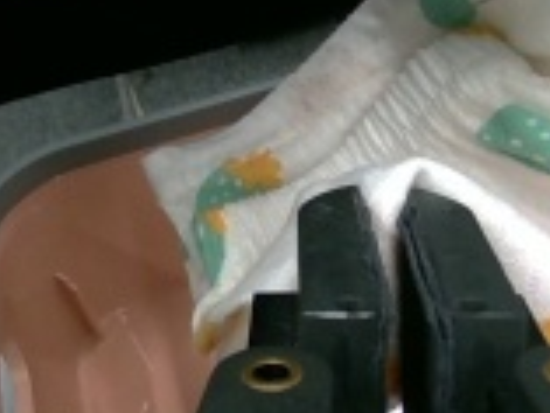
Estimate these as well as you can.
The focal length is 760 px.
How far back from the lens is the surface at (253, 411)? 0.065 m
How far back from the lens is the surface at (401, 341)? 0.089 m
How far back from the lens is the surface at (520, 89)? 0.125 m
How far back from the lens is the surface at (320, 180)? 0.157 m
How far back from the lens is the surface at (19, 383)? 0.235 m
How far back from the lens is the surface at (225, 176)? 0.168 m
